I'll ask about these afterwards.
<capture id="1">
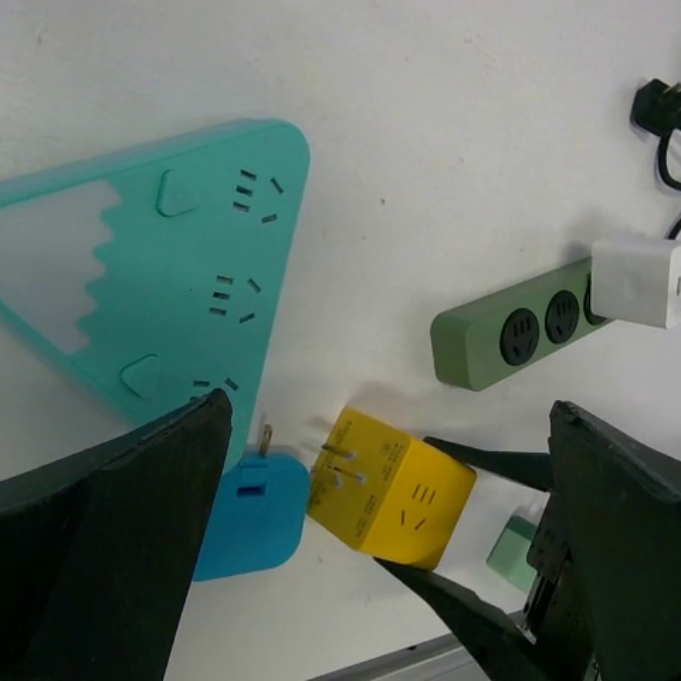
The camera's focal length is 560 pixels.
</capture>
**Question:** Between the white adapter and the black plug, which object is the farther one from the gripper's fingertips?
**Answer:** the black plug

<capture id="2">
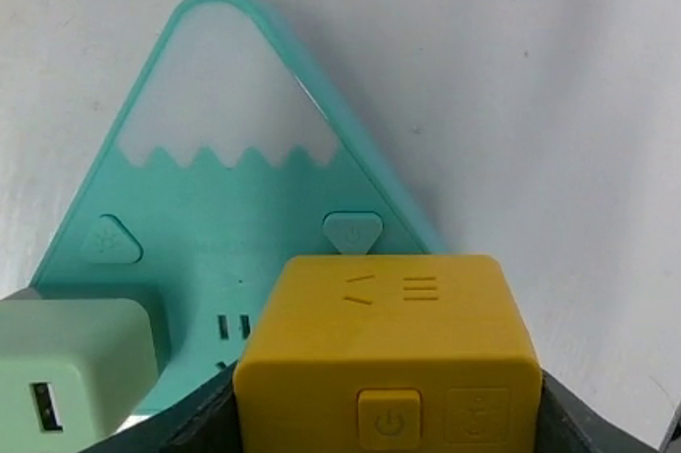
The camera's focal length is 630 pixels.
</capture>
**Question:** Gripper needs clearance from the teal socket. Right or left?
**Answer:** right

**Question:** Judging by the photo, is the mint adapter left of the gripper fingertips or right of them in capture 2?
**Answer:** left

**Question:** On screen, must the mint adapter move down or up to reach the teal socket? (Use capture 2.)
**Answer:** up

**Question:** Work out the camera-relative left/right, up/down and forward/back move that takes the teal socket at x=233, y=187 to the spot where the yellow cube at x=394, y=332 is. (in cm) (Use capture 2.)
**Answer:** right: 4.5 cm; down: 3.7 cm; back: 4.4 cm

